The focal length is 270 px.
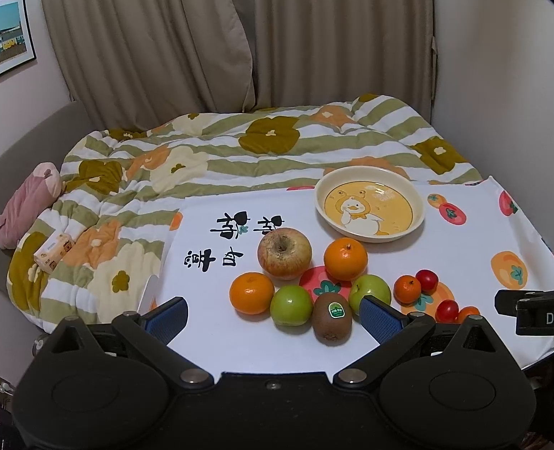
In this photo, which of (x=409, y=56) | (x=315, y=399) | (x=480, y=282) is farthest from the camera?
(x=409, y=56)

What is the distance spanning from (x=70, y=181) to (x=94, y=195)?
211 mm

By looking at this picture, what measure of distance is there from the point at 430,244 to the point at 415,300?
117 millimetres

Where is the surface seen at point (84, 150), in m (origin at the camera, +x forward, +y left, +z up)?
(1.052, 0.965, 0.391)

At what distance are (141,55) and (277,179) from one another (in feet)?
3.589

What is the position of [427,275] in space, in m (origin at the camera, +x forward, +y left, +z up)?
(0.325, -0.210, -0.067)

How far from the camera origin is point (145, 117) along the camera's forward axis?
55.90 inches

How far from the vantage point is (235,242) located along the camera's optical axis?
44.3cm

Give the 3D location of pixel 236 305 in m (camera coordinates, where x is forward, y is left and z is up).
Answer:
(0.322, 0.051, -0.101)

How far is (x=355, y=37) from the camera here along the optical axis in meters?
1.117

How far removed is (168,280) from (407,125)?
3.669 feet

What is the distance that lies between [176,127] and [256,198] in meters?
1.070

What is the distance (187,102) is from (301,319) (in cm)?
139.6

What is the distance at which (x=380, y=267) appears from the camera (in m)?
0.373

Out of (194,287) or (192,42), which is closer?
(194,287)

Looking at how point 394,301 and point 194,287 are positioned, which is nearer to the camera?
point 394,301

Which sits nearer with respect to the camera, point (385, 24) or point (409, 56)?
point (385, 24)

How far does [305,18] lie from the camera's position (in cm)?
106.0

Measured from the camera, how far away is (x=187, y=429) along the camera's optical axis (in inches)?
1.59

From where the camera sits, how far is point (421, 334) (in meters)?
0.077

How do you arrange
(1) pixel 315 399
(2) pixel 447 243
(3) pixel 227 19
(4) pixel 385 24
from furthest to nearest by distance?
(4) pixel 385 24 > (3) pixel 227 19 > (2) pixel 447 243 > (1) pixel 315 399

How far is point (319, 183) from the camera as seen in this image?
1.568ft

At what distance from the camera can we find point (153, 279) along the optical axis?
360mm
